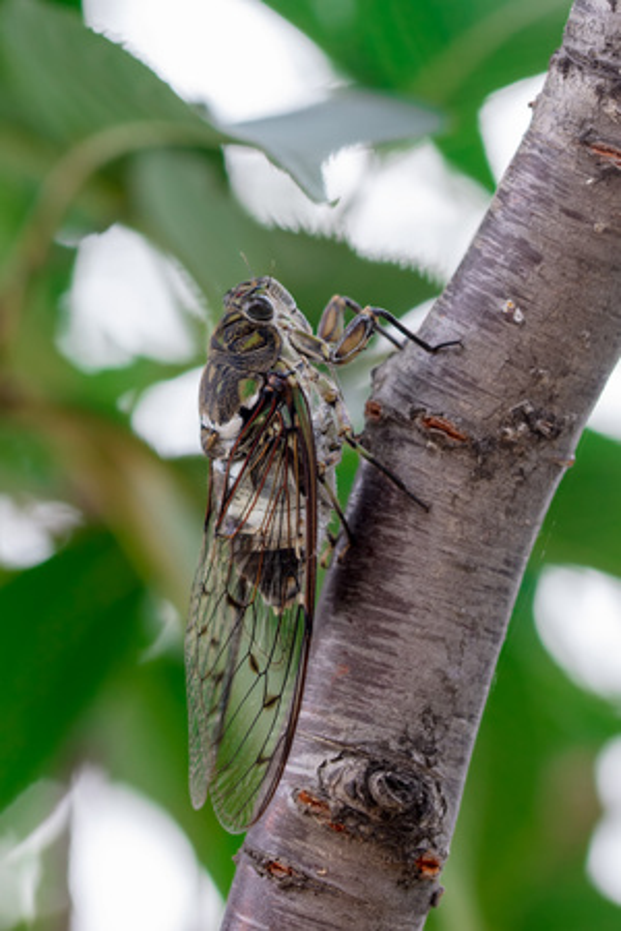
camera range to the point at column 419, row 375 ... 17.1 centimeters
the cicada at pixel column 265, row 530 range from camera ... 20.4 centimeters
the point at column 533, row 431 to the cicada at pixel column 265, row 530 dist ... 4.6 centimeters
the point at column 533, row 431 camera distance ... 16.7 centimeters
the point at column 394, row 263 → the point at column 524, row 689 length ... 6.3 centimeters
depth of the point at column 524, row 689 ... 25.0 centimeters
